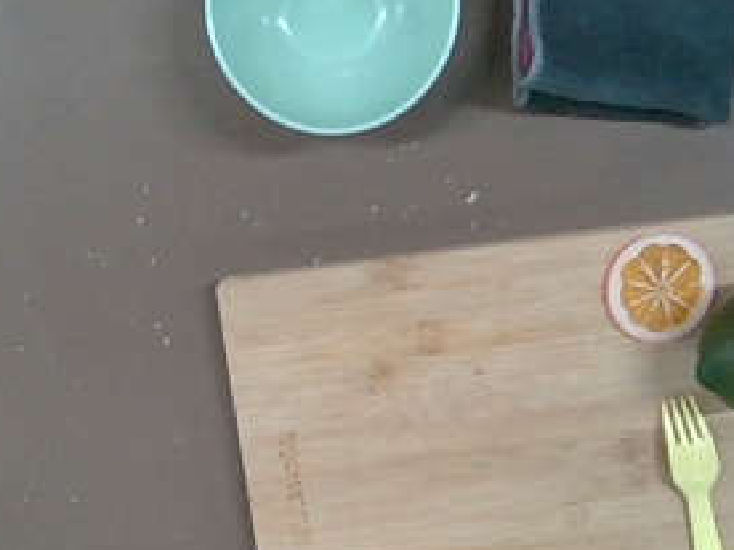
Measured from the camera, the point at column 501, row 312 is 55 centimetres away.
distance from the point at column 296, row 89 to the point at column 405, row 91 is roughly 6 centimetres
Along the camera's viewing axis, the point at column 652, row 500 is 57 centimetres out.
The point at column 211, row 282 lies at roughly 56 centimetres from the camera.
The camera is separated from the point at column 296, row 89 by 52 centimetres.
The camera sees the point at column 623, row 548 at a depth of 58 centimetres.
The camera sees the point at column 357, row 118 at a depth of 51 centimetres.
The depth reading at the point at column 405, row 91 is 50 centimetres.
